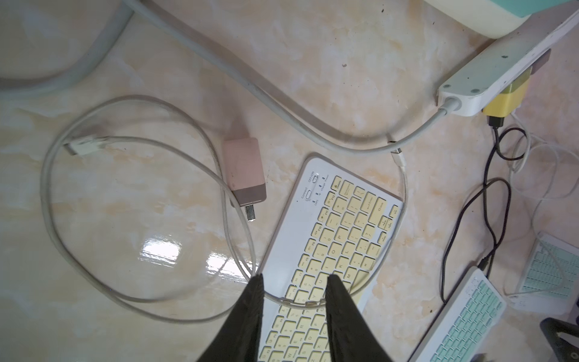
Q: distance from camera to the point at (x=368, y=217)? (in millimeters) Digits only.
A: 236
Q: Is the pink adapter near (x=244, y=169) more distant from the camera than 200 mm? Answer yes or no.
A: No
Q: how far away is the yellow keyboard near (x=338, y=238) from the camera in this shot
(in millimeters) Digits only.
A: 224
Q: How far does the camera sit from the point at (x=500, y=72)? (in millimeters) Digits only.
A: 209
